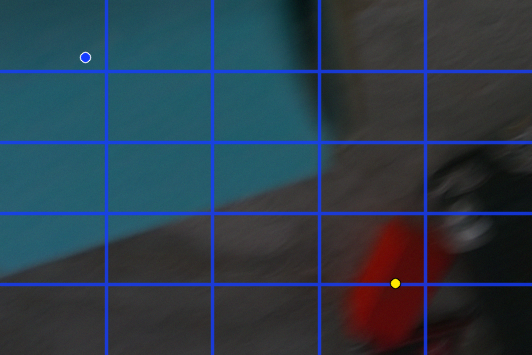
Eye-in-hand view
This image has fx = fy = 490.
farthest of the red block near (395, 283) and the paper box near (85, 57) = The red block
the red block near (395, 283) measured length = 7 centimetres
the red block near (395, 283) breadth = 4 centimetres
